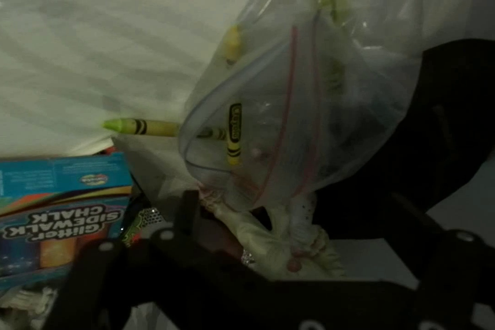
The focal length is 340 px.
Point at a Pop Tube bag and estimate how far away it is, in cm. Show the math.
Location: (348, 85)
Edges: (208, 67), (369, 159)
Apparent size = √((369 - 208)² + (159 - 67)²) = 185 px
Physical size ≈ 10.3 cm
Depth = focal length · physical size / apparent size = 340 · 10.3 / 185 = 18.9 cm
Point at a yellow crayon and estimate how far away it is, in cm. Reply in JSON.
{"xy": [234, 133], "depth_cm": 19.4}
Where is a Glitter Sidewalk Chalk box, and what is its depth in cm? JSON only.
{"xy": [19, 212], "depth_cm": 15.8}
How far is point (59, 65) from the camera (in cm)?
14.4
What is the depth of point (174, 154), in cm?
22.9
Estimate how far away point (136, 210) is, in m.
0.231
